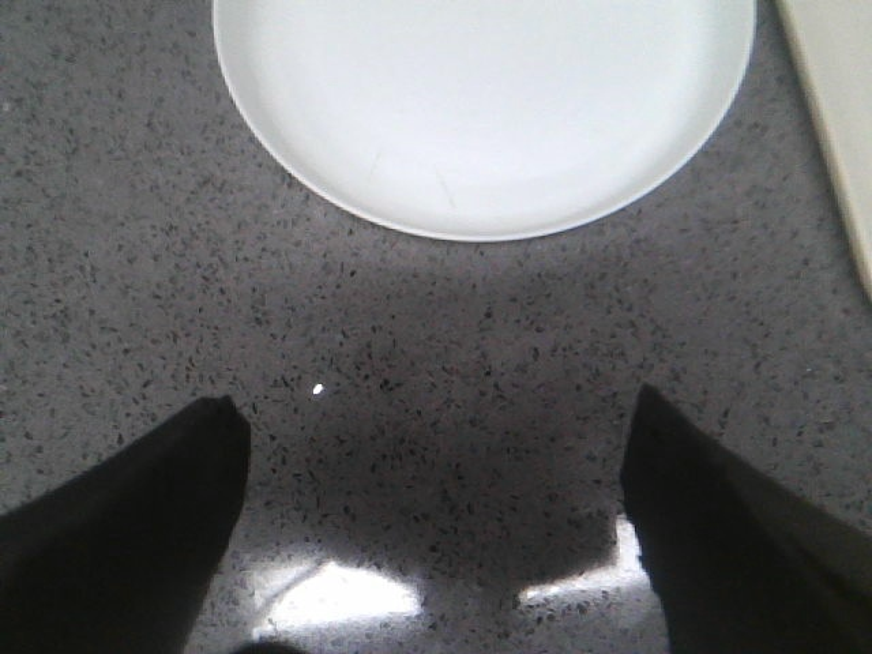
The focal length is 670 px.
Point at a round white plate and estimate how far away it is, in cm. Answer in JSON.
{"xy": [446, 119], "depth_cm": 24.1}
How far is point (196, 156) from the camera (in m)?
0.24
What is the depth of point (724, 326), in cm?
21.7
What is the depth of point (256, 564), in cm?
20.4
